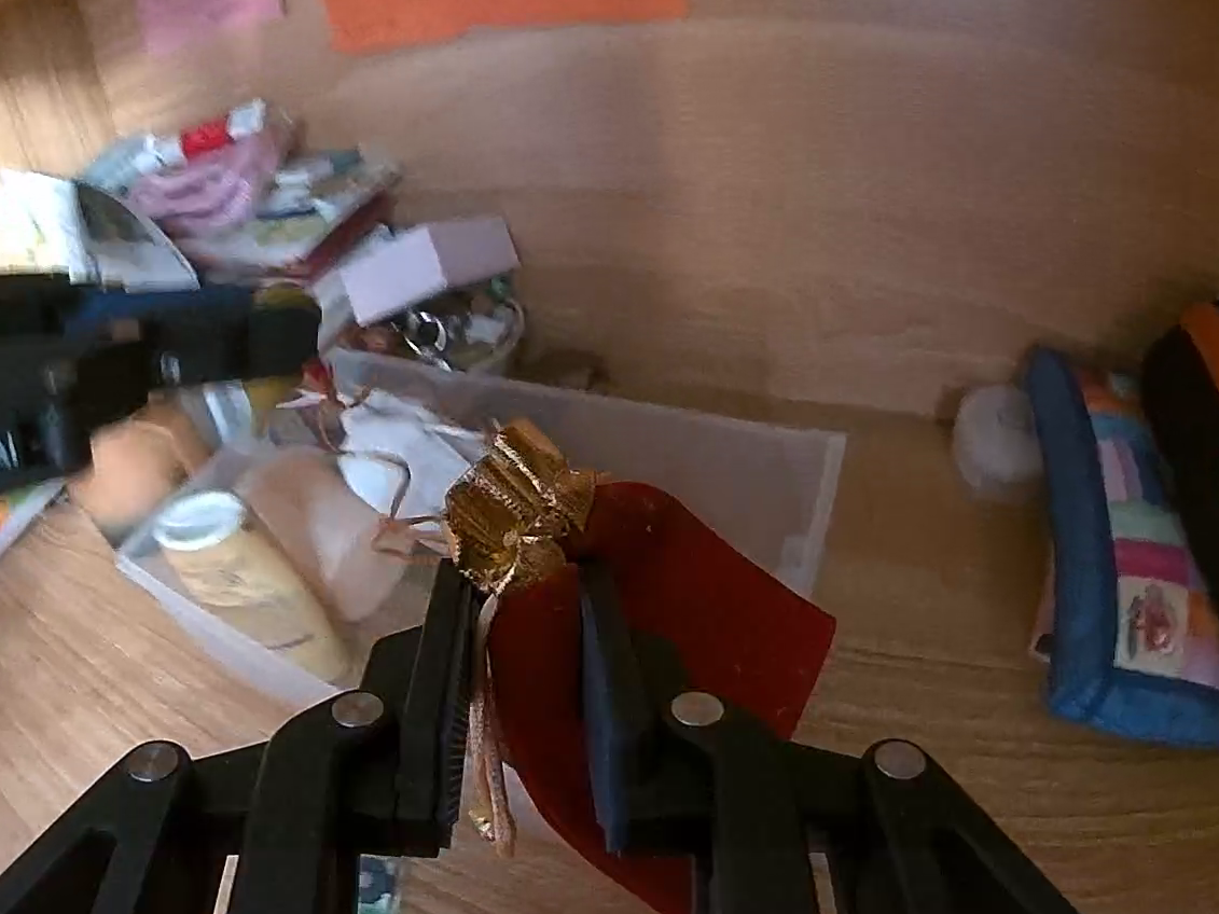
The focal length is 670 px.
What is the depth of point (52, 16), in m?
0.351
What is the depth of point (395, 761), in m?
0.072
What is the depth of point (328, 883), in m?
0.049
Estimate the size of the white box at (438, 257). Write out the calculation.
True size ≈ 9.6 cm
Endpoints: (348, 293), (506, 231)
Apparent size = √((506 − 348)² + (293 − 231)²) = 170 px
